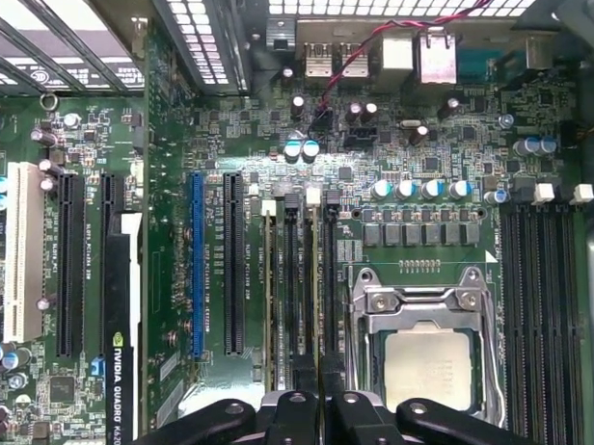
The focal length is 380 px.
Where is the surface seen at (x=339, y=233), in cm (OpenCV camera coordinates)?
(2.2, 0.6, 19.8)

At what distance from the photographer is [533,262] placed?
19.7cm

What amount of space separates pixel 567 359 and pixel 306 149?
0.570ft

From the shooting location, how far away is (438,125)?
0.204 m

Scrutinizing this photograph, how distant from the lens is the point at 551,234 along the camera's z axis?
0.198 meters

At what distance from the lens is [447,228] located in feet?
0.637

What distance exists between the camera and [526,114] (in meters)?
0.206

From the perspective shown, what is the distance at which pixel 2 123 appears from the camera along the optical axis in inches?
7.65

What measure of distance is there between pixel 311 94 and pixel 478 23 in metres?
0.083

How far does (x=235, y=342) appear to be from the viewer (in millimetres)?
189

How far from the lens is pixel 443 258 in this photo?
7.82 inches

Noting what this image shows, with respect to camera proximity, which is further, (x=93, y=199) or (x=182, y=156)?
(x=93, y=199)

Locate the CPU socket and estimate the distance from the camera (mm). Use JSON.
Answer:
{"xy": [424, 355], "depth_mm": 189}

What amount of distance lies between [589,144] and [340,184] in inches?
5.24

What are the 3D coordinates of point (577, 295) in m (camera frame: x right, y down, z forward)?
(0.145, 0.038, 0.196)

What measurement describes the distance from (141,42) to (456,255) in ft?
0.567

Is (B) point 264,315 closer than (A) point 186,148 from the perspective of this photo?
No

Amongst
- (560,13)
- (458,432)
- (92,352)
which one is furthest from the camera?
(92,352)
